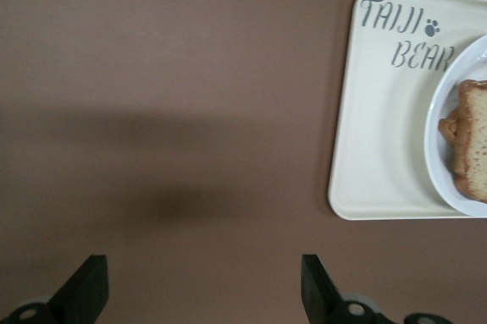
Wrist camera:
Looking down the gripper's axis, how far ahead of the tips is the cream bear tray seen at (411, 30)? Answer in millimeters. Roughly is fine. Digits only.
215

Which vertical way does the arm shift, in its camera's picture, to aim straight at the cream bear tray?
up

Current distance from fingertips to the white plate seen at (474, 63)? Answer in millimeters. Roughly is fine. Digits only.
391

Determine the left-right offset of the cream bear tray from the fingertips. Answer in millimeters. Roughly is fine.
right by 217

